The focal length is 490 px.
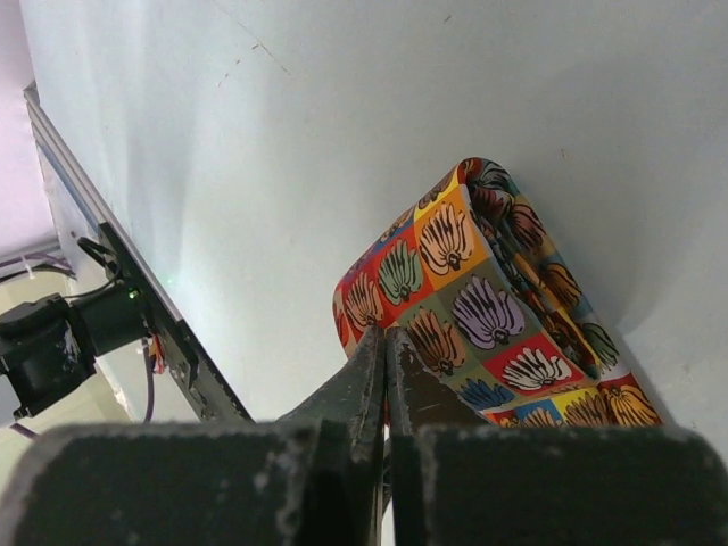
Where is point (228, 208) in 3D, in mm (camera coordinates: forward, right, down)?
(321, -88, -42)

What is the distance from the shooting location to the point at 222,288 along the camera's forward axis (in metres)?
0.377

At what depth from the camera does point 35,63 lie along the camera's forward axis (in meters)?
0.528

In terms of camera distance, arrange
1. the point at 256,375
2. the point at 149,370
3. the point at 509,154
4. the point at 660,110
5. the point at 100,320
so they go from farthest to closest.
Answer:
1. the point at 149,370
2. the point at 100,320
3. the point at 256,375
4. the point at 509,154
5. the point at 660,110

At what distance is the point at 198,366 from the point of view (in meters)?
0.492

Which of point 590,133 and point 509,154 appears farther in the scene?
point 509,154

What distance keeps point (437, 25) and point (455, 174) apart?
57 millimetres

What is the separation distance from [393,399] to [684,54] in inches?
4.20

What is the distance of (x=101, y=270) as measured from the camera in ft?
2.107

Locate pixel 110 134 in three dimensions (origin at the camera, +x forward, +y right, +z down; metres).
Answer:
(0.436, -0.221, -0.121)

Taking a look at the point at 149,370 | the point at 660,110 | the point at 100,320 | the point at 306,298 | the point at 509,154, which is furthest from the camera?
the point at 149,370

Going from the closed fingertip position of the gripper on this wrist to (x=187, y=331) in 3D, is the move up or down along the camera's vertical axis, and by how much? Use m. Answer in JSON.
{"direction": "down", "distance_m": 0.039}

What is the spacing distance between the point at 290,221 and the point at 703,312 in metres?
0.198

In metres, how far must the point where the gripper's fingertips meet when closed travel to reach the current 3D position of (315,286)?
0.131

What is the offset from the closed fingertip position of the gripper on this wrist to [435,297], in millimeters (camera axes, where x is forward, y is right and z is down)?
(-12, 14, -11)

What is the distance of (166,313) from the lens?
493mm

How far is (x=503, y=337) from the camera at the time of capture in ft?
0.428

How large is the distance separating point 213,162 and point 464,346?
0.232 m

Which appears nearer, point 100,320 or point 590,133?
point 590,133

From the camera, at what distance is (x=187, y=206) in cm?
36.8

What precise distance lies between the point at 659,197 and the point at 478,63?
6.9 cm

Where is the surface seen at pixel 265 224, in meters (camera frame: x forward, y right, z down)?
(0.292, -0.058, -0.028)

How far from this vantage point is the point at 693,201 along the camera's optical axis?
12.3 cm

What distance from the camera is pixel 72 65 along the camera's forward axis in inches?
17.35

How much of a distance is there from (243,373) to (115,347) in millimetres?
181

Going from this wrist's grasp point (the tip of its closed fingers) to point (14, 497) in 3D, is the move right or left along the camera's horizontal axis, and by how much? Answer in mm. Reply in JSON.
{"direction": "left", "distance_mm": 29}

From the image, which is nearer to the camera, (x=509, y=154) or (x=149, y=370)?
(x=509, y=154)
